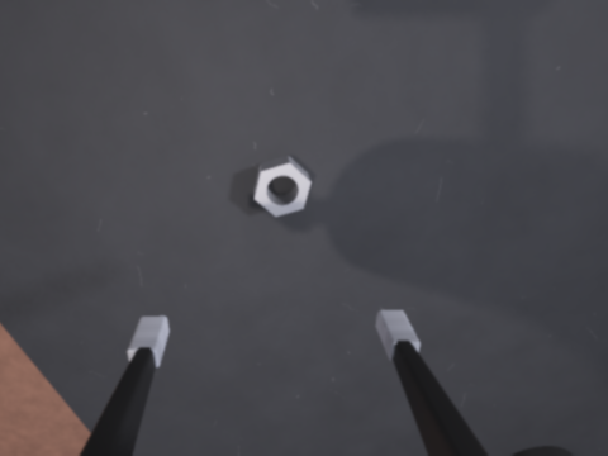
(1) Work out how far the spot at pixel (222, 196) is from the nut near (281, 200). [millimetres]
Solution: Best guess: 41 mm.
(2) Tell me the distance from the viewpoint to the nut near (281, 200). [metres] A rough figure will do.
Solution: Depth: 0.26 m.
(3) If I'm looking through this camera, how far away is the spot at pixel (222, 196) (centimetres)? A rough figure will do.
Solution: The spot at pixel (222, 196) sits about 26 cm away.
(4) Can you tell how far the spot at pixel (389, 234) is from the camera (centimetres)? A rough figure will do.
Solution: It's about 29 cm away.
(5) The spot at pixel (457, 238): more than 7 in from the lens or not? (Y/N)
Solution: Y
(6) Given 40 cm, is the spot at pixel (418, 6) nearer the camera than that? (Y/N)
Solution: Y
